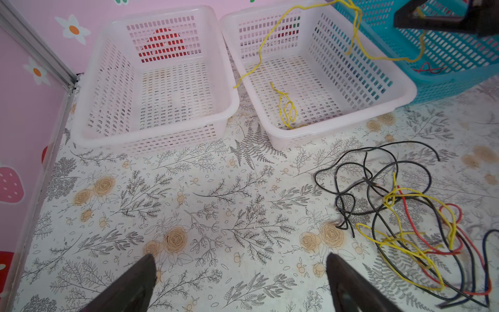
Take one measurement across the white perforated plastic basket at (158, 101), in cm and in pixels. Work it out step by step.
Real size ≈ 26.4 cm
Edge pixels: (79, 97), (230, 66)
Size in pixels = √((230 − 79)² + (97 − 66)²) = 154 px
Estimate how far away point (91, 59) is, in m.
0.34
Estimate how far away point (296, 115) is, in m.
0.40
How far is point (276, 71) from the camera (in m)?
0.46
